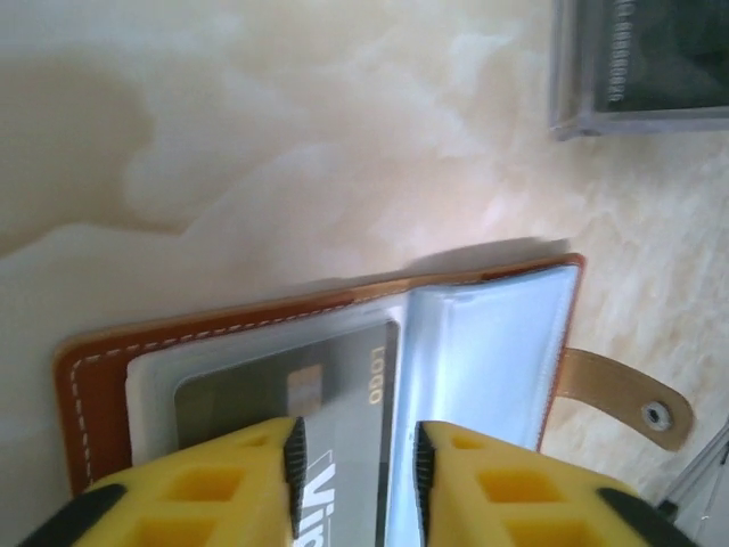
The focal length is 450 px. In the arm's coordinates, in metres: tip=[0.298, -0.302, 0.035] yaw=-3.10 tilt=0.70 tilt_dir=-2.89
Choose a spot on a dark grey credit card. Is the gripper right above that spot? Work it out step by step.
Dark grey credit card: pixel (335, 382)
Spot straight below the gripper: (327, 414)
Gap right in the picture ≈ 0.002 m
Gap up in the picture ≈ 0.008 m
Picture right, in the arm's axes = (cos(yaw), sin(yaw)) = (cos(-3.10), sin(-3.10)) = (-0.999, -0.042)
Picture up, in the arm's axes = (-sin(yaw), cos(yaw)) = (0.042, -0.999)
Move = gap right × picture right + gap up × picture up = 0.002 × (-0.999, -0.042) + 0.008 × (0.042, -0.999) = (-0.002, -0.008) m
New position = tip + move = (0.298, -0.302) + (-0.002, -0.008) = (0.296, -0.310) m
Length of the move = √((-0.002)² + (-0.008)²) = 0.008 m
Lined up (within 0.02 m)? 0.008 < 0.02, so yes
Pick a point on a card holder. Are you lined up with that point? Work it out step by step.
Card holder: pixel (92, 361)
Spot straight below the gripper: (327, 414)
Gap right in the picture ≈ -0.043 m
Gap up in the picture ≈ 0.026 m
Picture right, in the arm's axes = (cos(yaw), sin(yaw)) = (cos(-3.10), sin(-3.10)) = (-0.999, -0.042)
Picture up, in the arm's axes = (-sin(yaw), cos(yaw)) = (0.042, -0.999)
Move = gap right × picture right + gap up × picture up = -0.043 × (-0.999, -0.042) + 0.026 × (0.042, -0.999) = (0.044, -0.024) m
New position = tip + move = (0.298, -0.302) + (0.044, -0.024) = (0.342, -0.326) m
Length of the move = √(0.044² + (-0.024)²) = 0.050 m
Lined up (within 0.02 m)? 0.050 ≥ 0.02, so no
